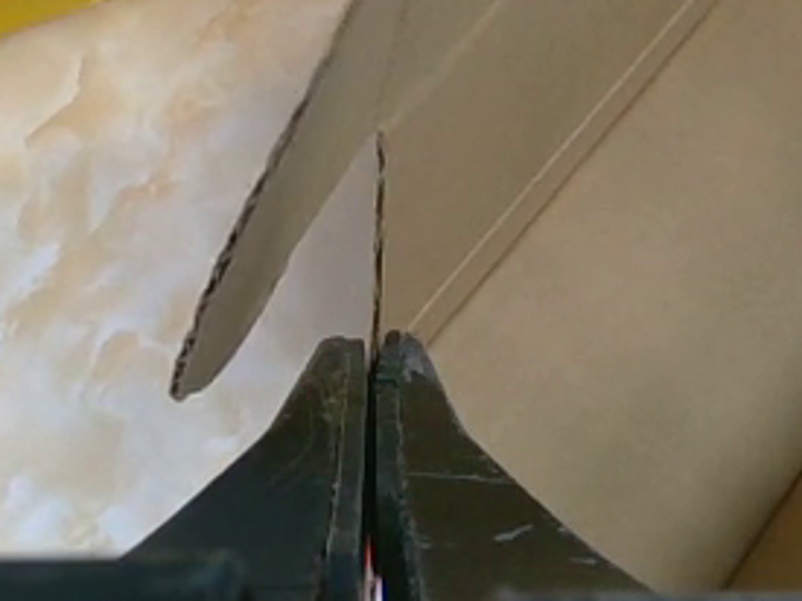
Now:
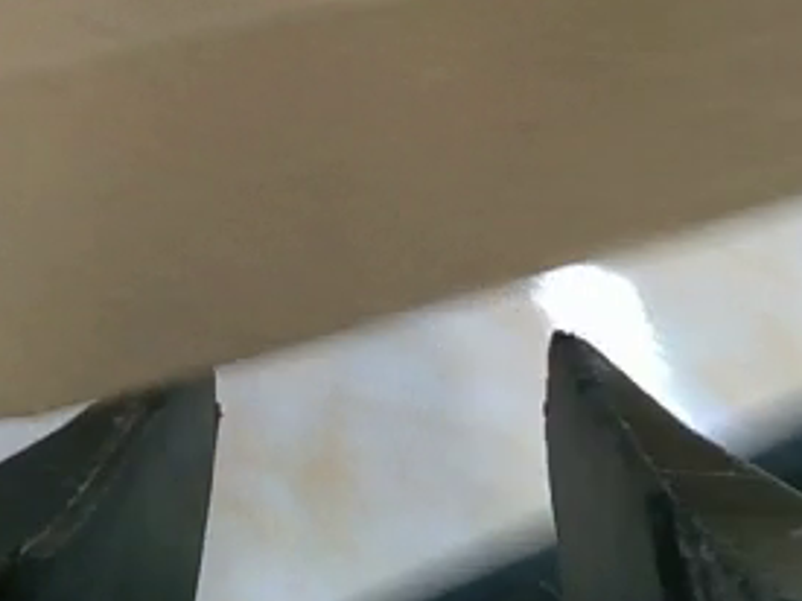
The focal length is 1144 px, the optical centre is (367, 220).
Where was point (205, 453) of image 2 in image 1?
on the gripper
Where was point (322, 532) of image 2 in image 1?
out of view
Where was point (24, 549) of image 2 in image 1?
on the gripper
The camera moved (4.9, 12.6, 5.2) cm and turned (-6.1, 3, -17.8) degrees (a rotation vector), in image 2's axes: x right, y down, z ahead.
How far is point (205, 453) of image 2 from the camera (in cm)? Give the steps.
In image 1: it moves with the camera, so can't triangulate
Estimated depth ~ 14.1 cm
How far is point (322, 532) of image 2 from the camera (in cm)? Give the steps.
In image 1: out of view, so can't triangulate
Estimated depth ~ 22.4 cm
